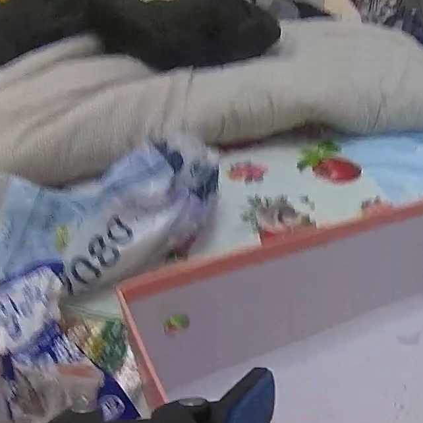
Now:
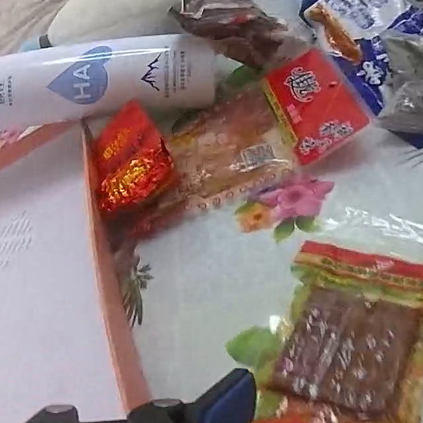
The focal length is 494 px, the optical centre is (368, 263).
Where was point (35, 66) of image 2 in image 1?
out of view
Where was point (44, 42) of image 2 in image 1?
out of view
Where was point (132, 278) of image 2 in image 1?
out of view
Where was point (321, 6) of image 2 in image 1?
out of view
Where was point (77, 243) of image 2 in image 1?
out of view
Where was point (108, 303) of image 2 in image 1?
out of view
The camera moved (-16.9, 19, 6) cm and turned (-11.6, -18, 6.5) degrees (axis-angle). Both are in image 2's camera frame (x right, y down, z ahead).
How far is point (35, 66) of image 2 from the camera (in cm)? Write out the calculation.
Same point in image 1: out of view, so can't triangulate
Estimated depth ≈ 27.6 cm
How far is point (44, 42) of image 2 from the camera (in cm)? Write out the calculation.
Same point in image 1: out of view, so can't triangulate
Estimated depth ≈ 32.5 cm
